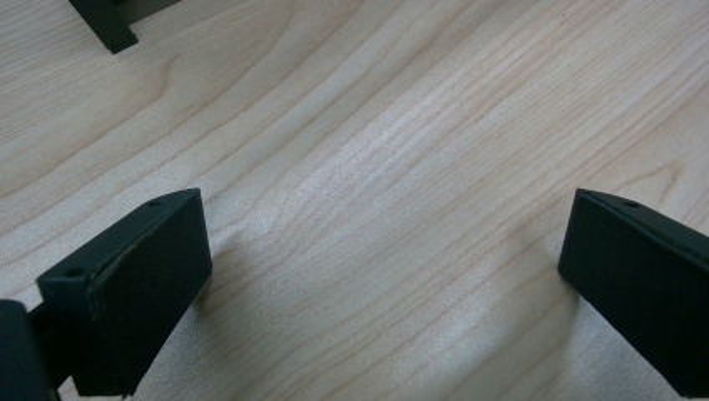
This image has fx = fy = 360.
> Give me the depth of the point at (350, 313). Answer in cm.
About 11.6 centimeters.
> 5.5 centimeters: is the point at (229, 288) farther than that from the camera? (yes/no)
Yes.
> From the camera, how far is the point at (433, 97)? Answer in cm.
About 15.4 centimeters.
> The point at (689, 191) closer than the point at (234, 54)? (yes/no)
Yes.
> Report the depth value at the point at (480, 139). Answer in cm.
About 14.5 centimeters.
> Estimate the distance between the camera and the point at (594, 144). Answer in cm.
About 14.4 centimeters.
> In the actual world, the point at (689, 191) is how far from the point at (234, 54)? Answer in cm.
About 19.3 centimeters.
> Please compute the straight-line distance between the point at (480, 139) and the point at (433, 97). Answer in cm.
About 2.7 centimeters.
